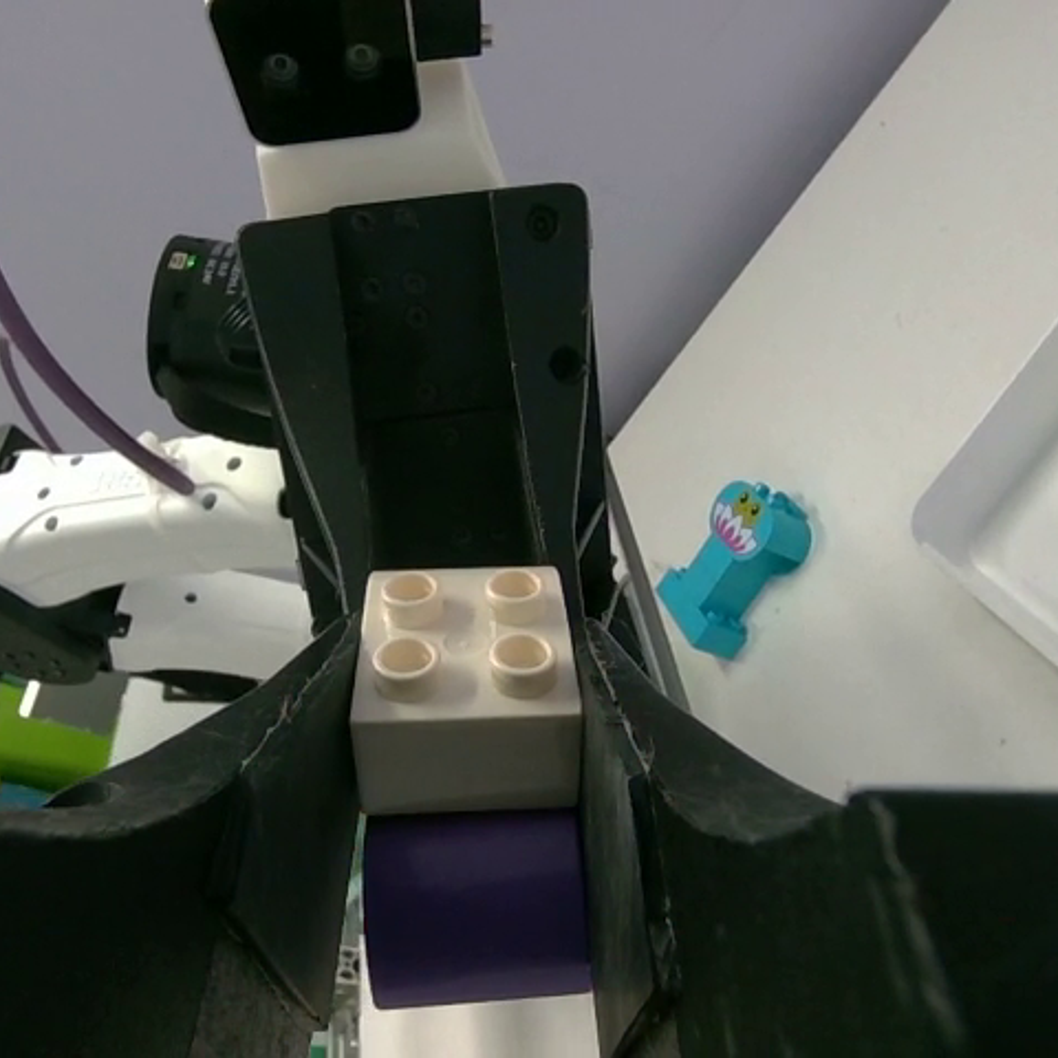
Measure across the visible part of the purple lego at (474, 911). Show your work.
Real span ≈ 2.5 cm
Opposite edges: (469, 815), (480, 1000)
Span in the image = √((480 - 469)² + (1000 - 815)²) = 185 px
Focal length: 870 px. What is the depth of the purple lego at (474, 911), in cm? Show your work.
Distance = focal length × real span / span in the image = 870 × 2.5 / 185 = 11.8 cm
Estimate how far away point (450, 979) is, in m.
0.117
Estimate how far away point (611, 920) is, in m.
0.084
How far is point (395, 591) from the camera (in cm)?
14.0
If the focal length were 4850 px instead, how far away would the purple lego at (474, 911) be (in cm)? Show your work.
Distance = focal length × real span / span in the image = 4850 × 2.5 / 185 = 65.5 cm
